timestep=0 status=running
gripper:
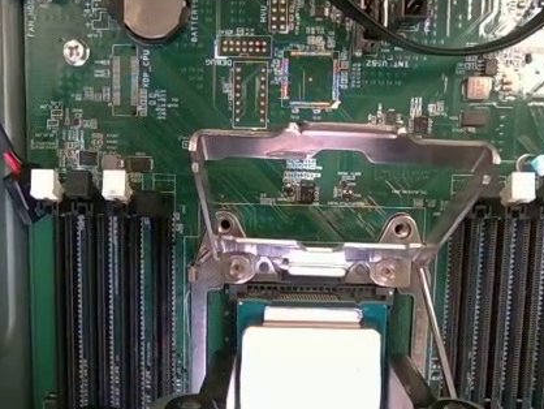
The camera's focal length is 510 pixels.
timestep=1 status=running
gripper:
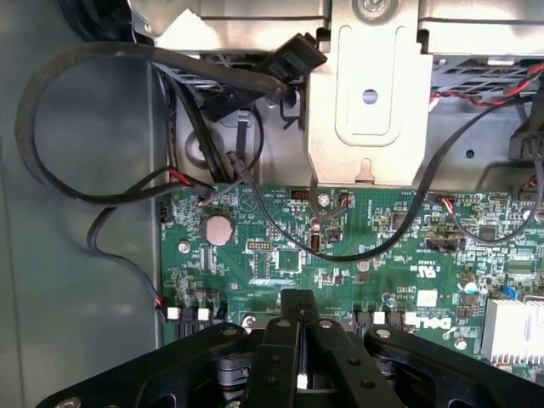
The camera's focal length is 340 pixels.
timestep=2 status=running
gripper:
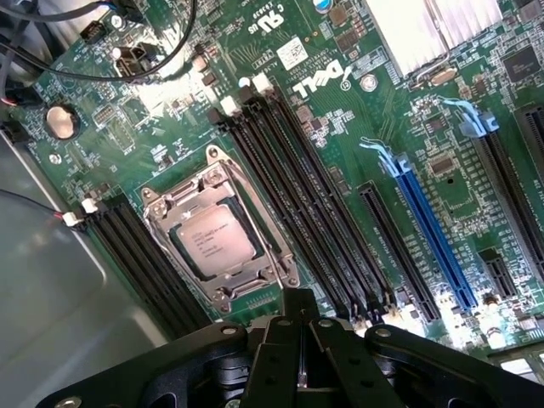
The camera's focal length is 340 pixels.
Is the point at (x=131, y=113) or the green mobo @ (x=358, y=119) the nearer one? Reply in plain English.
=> Looking at the point at (x=131, y=113) and the green mobo @ (x=358, y=119), the camera sits closer to the green mobo @ (x=358, y=119).
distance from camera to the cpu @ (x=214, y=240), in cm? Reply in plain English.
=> The camera sees the cpu @ (x=214, y=240) at a depth of 21.0 centimetres.
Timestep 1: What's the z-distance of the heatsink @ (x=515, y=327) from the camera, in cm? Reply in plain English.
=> Relative to the camera, the heatsink @ (x=515, y=327) sits at a depth of 22.1 centimetres.
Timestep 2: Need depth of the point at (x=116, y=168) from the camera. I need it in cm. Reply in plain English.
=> The camera sees the point at (x=116, y=168) at a depth of 21.9 centimetres.
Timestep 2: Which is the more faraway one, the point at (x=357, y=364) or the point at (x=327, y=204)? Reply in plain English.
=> Of the two, the point at (x=357, y=364) and the point at (x=327, y=204), the farther is the point at (x=327, y=204).
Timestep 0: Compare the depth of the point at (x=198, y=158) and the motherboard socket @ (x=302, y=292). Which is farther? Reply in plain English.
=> For the point at (x=198, y=158) versus the motherboard socket @ (x=302, y=292), the deeper object is the motherboard socket @ (x=302, y=292).
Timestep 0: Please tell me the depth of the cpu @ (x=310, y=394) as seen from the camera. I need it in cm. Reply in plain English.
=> In camera coordinates, the cpu @ (x=310, y=394) has a depth of 14.4 centimetres.
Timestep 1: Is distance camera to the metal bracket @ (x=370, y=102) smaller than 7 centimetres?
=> Nope.
